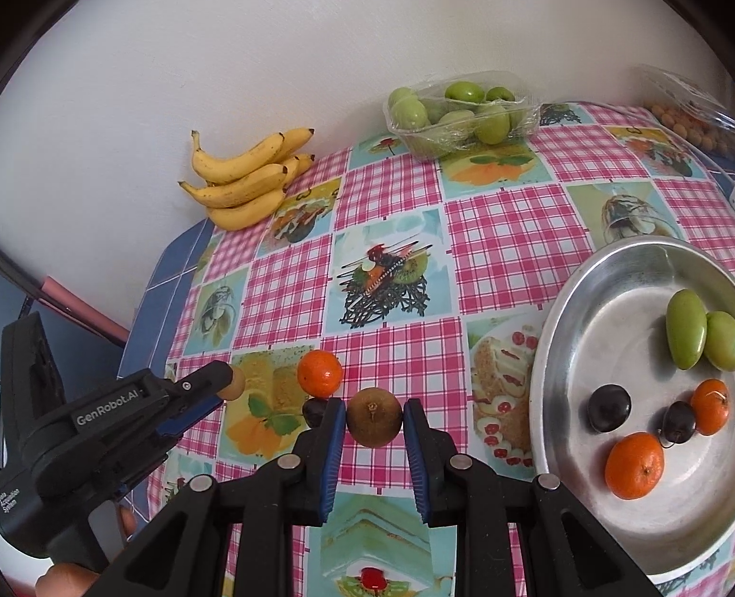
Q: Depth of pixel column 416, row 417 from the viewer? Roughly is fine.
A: Its depth is about 10 cm.
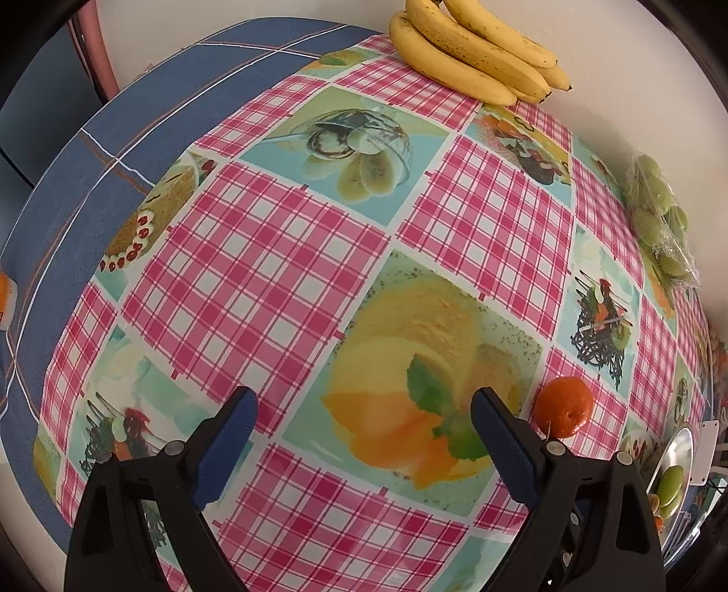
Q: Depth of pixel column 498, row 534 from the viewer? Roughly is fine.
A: Its depth is about 12 cm.
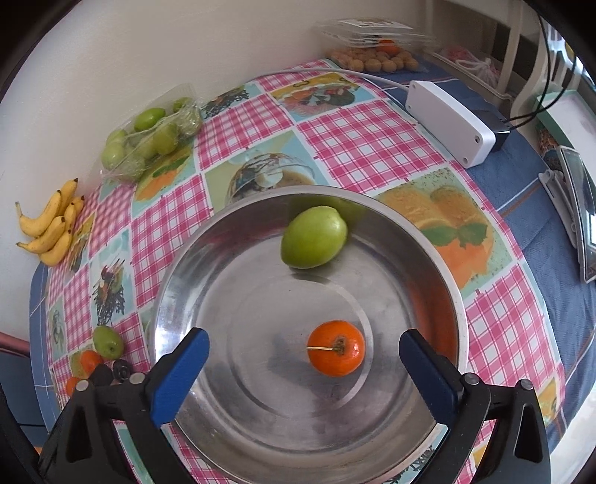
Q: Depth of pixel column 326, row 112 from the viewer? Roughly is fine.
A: Its depth is about 23 cm.
